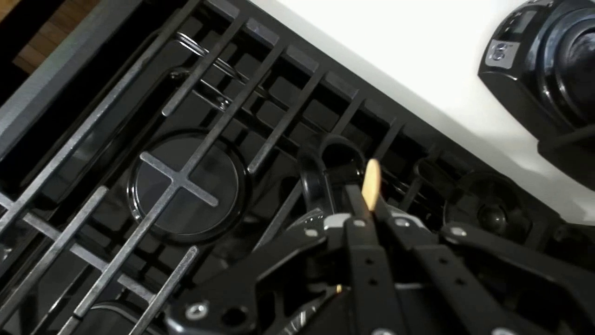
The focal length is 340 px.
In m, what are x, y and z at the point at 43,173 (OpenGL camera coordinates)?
(-0.235, -0.004, -0.312)

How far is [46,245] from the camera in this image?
0.346 m

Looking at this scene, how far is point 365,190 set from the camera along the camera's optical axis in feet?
0.526

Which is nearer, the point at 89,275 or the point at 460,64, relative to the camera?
the point at 89,275

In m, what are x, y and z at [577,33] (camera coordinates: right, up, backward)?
(0.318, 0.156, -0.391)

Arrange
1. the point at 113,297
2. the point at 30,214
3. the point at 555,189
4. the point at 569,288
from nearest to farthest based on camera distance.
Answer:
the point at 569,288 < the point at 30,214 < the point at 113,297 < the point at 555,189

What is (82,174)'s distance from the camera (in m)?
0.363

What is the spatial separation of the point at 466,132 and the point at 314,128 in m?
0.187

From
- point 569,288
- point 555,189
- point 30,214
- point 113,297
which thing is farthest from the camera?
point 555,189

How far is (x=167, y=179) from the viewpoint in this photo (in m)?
0.355

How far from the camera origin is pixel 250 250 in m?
0.363

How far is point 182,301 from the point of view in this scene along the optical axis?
8.9 centimetres

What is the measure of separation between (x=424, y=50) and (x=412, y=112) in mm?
105

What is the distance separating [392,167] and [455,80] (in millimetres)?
152

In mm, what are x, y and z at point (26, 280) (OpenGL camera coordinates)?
(-236, -95, -294)

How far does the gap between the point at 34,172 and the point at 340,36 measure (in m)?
0.368

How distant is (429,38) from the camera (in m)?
0.428

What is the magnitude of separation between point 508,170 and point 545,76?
4.39 inches

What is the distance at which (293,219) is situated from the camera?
1.121ft

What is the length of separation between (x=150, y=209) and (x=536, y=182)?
1.460 feet

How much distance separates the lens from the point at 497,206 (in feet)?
1.165

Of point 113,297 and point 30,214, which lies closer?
point 30,214
